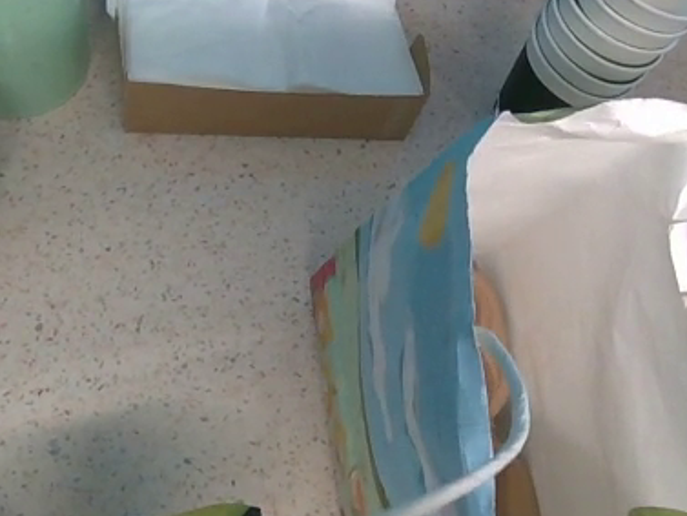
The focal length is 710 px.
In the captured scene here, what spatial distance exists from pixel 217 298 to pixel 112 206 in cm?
9.1

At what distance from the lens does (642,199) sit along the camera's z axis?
28.6 cm

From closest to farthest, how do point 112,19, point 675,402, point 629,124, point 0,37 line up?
1. point 629,124
2. point 675,402
3. point 0,37
4. point 112,19

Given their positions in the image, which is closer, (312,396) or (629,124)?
(629,124)

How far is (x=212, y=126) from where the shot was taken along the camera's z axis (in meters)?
0.511

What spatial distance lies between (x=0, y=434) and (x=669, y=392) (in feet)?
1.154

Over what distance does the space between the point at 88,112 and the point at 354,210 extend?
0.192 m

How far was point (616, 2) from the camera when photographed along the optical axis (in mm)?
419

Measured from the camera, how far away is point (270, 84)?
49.1 cm

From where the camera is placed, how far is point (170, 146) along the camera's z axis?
51.0cm

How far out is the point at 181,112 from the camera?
49.2 cm

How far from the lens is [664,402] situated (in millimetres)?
288

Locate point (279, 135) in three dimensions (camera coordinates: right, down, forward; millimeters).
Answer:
(-45, -89, 531)

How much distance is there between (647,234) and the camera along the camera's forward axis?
0.288m

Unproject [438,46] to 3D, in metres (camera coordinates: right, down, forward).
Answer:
(0.082, -0.182, 0.611)

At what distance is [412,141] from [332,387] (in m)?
0.223

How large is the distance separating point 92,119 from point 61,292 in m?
0.126

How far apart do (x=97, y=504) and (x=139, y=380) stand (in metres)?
0.073

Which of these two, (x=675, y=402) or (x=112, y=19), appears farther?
(x=112, y=19)

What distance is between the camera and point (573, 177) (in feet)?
1.000

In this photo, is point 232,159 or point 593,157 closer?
point 593,157

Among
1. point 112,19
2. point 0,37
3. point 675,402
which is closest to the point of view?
point 675,402

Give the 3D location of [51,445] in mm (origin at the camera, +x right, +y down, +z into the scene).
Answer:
(-162, 106, 414)
